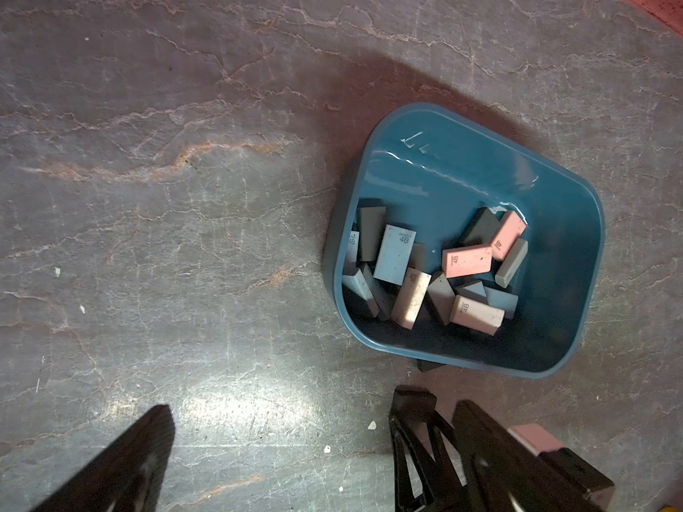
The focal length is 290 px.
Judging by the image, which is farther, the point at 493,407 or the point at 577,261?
the point at 493,407

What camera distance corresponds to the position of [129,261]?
0.647 ft

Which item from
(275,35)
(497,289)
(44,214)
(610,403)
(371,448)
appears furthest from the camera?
(610,403)

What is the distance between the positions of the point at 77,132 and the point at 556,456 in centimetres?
36.1

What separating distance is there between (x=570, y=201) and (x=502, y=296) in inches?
3.98

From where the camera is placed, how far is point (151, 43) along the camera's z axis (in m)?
0.191

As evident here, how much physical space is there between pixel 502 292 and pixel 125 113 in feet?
1.203

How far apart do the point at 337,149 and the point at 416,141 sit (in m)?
0.066

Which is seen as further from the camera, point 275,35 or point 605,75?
point 605,75

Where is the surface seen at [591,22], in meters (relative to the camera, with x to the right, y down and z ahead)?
(0.273, -0.242, 0.346)

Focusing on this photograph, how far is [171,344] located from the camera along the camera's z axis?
213 mm

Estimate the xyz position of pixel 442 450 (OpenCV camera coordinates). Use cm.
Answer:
(9.6, 17.7, 29.0)

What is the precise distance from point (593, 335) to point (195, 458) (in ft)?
1.557

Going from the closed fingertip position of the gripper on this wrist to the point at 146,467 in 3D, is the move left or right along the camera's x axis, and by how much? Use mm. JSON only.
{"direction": "left", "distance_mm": 45}

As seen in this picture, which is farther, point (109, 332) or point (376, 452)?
point (376, 452)

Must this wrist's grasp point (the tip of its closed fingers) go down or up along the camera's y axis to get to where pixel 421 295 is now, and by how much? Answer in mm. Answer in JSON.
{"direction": "up", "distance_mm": 20}

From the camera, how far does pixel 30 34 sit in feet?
0.542

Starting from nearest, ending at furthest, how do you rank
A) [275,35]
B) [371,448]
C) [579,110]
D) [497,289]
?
[275,35] < [371,448] < [497,289] < [579,110]

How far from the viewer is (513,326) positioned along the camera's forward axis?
32.2cm

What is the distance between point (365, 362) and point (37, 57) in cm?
32.9

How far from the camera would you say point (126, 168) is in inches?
7.55

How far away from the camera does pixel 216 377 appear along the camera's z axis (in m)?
0.228

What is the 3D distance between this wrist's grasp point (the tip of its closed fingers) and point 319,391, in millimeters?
181

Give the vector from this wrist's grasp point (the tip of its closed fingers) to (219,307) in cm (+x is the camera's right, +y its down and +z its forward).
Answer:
(-9.0, -1.1, 12.9)

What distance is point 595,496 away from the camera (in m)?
0.171

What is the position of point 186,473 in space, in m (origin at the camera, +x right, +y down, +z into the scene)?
(-0.128, 0.168, 0.225)

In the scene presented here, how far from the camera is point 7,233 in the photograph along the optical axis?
169mm
